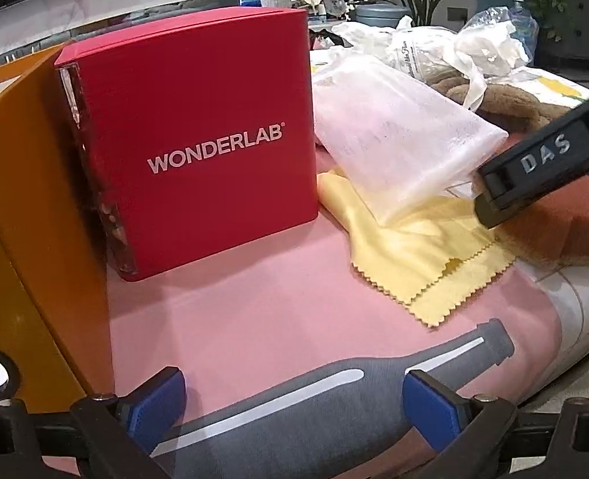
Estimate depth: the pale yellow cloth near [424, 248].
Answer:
21.6 centimetres
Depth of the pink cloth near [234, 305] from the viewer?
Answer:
20.2 centimetres
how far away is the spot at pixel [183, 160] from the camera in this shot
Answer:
19.8 centimetres
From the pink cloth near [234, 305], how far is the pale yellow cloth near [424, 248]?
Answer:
10.0 centimetres
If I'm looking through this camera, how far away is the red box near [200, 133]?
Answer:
19.4 centimetres
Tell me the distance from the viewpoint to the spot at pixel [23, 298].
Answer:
11.0 centimetres
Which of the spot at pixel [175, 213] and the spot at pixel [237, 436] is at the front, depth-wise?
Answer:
the spot at pixel [237, 436]
